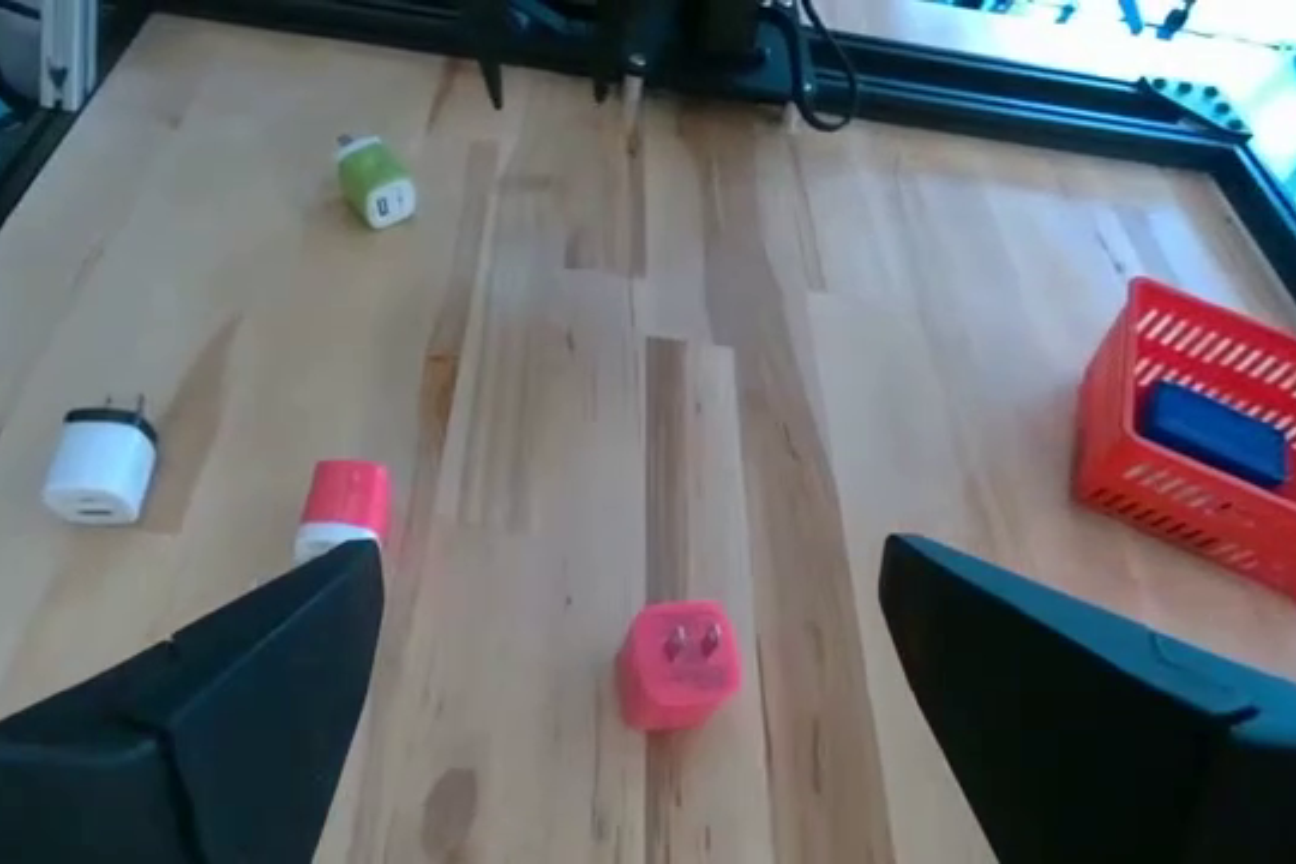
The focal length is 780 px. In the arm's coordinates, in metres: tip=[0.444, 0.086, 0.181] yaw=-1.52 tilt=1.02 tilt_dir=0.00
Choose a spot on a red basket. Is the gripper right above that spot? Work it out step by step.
Red basket: at (1179, 339)
Going straight down, the gripper lands at: (559, 831)
Offset right in the picture ~ 0.304 m
Offset up in the picture ~ 0.219 m
Picture right, in the arm's axes = (cos(yaw), sin(yaw)) = (cos(-1.52), sin(-1.52)) = (0.051, -0.999)
Picture up, in the arm's axes = (-sin(yaw), cos(yaw)) = (0.999, 0.051)
Move = offset right * picture right + offset up * picture up = 0.304 * (0.051, -0.999) + 0.219 * (0.999, 0.051) = (0.234, -0.293) m
Goal = tip + move = (0.444, 0.086) + (0.234, -0.293) = (0.678, -0.207) m
Length of the move = sqrt(0.234**2 + (-0.293)**2) = 0.375 m
Lined up (within 0.02 m)? 0.375 >= 0.02, so no
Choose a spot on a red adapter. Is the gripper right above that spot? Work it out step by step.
Red adapter: at (680, 658)
Going straight down, the gripper lands at: (559, 831)
Offset right in the picture ~ 0.036 m
Offset up in the picture ~ 0.046 m
Picture right, in the arm's axes = (cos(yaw), sin(yaw)) = (cos(-1.52), sin(-1.52)) = (0.051, -0.999)
Picture up, in the arm's axes = (-sin(yaw), cos(yaw)) = (0.999, 0.051)
Move = offset right * picture right + offset up * picture up = 0.036 * (0.051, -0.999) + 0.046 * (0.999, 0.051) = (0.048, -0.034) m
Goal = tip + move = (0.444, 0.086) + (0.048, -0.034) = (0.492, 0.052) m
Length of the move = sqrt(0.048**2 + (-0.034)**2) = 0.059 m
Lined up (within 0.02 m)? 0.059 >= 0.02, so no
